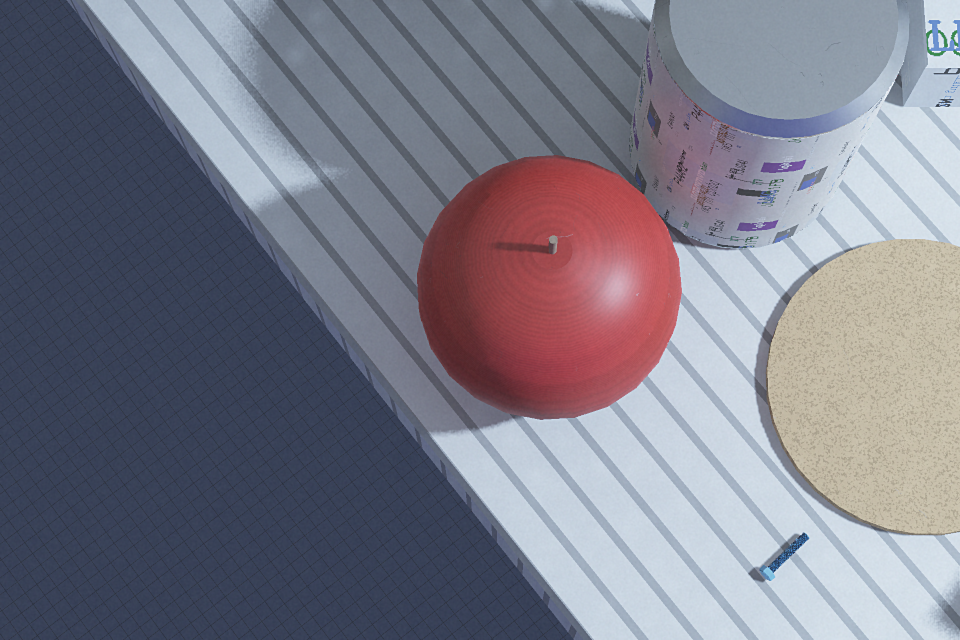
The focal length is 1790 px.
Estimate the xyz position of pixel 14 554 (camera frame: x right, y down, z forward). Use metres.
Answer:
(-0.362, 0.182, 1.393)

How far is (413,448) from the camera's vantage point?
55.63 inches

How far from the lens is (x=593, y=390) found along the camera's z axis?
54.5 centimetres

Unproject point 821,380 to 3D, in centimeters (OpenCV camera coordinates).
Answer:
(11.4, 2.0, 59.5)

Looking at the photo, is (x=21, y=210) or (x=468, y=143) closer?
(x=468, y=143)

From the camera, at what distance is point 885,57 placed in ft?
1.680

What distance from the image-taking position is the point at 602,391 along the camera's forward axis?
54.7 centimetres

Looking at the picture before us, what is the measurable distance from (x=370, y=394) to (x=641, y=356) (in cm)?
89.1

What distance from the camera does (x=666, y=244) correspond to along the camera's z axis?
1.810 feet

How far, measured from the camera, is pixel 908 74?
61.7 cm

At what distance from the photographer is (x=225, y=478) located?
1.408 meters

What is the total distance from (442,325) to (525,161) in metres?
0.058

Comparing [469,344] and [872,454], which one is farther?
[872,454]

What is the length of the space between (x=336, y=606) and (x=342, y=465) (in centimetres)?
11.0

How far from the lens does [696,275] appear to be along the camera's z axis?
610mm

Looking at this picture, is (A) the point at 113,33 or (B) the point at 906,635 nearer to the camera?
(B) the point at 906,635

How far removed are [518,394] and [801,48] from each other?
0.435 feet
